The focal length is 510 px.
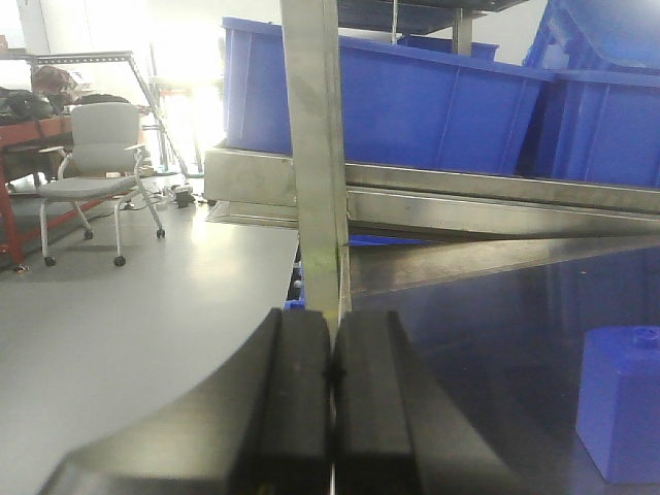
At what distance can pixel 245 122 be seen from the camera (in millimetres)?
685

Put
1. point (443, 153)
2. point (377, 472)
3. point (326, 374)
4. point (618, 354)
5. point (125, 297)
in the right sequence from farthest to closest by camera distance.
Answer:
point (125, 297) → point (443, 153) → point (618, 354) → point (326, 374) → point (377, 472)

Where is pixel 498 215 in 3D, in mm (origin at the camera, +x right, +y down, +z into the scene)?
(238, -14, 666)

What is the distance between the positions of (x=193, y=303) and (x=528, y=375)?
7.569ft

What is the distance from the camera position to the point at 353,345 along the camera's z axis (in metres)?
0.098

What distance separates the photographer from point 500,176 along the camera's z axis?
0.651 meters

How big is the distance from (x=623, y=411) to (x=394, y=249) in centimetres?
45.4

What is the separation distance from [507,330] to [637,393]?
0.629 ft

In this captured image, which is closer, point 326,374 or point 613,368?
point 326,374

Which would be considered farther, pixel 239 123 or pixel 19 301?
pixel 19 301

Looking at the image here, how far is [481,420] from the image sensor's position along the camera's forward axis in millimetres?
321

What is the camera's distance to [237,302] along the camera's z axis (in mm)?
2499

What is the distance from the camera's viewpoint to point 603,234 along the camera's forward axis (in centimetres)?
66.5

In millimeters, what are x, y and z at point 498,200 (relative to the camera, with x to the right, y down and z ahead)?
(241, -33, 674)

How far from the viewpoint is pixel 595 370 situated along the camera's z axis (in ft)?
0.838

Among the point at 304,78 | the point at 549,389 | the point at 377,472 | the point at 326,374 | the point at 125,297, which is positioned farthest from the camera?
the point at 125,297

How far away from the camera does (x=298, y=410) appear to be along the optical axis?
83mm

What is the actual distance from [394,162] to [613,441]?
0.520m

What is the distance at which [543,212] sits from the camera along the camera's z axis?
25.53 inches

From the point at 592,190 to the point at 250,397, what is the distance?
68.6cm

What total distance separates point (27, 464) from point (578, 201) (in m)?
1.682

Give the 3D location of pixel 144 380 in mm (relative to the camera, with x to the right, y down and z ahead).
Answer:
(-646, 580, 1922)

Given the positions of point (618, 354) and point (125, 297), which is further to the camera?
point (125, 297)
